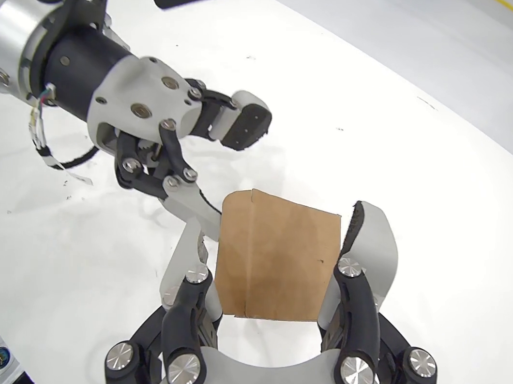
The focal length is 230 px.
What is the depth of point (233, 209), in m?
0.154
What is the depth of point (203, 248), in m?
0.107
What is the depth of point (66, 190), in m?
0.272
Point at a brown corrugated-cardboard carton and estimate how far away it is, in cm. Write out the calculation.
Position in the image: (279, 249)
Edges: (271, 318), (284, 199)
Size in pixels = √((284 − 271)² + (318 − 199)²) = 120 px
True size ≈ 7.9 cm
Distance from the camera = focal length × true size ÷ size in pixels = 230 × 7.9 ÷ 120 = 15.1 cm
